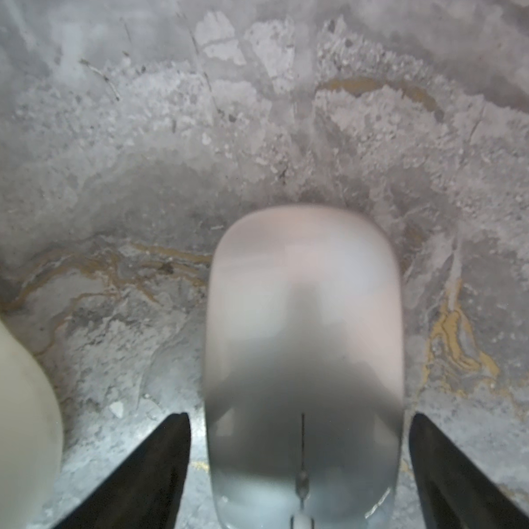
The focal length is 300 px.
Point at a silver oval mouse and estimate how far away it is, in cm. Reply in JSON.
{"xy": [314, 478], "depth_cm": 8.4}
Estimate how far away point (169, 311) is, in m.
0.103
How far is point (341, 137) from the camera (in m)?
0.094
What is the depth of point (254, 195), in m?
0.097
